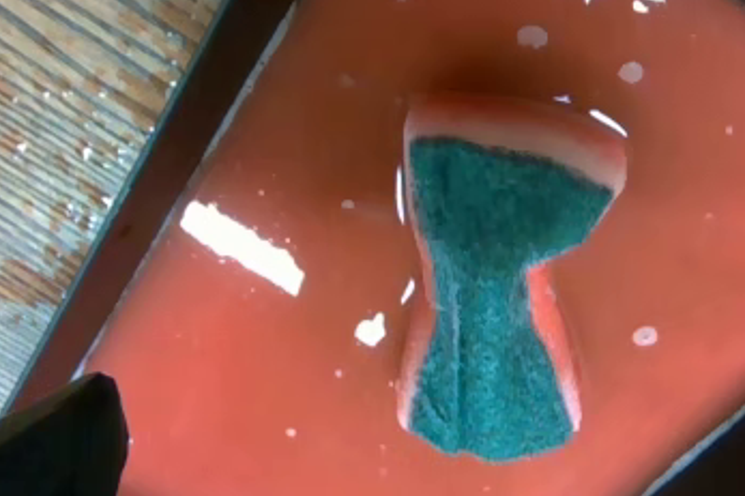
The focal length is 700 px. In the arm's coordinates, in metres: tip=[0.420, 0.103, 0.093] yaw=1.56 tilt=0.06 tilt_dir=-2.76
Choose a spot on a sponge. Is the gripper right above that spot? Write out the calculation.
Sponge: pixel (516, 166)
Spot straight below the gripper: (467, 201)
Offset right in the image ~ 0.010 m
Offset up in the image ~ 0.008 m
Image right, in the arm's axes = (cos(yaw), sin(yaw)) = (cos(1.56), sin(1.56)) = (0.011, 1.000)
Image up, in the arm's axes = (-sin(yaw), cos(yaw)) = (-1.000, 0.011)
Move = offset right * image right + offset up * image up = 0.010 * (0.011, 1.000) + 0.008 * (-1.000, 0.011) = (-0.008, 0.010) m
New position = tip + move = (0.420, 0.103) + (-0.008, 0.010) = (0.412, 0.113) m
Length of the move = sqrt((-0.008)**2 + 0.010**2) = 0.013 m
Lined up (within 0.02 m)? 0.013 < 0.02, so yes
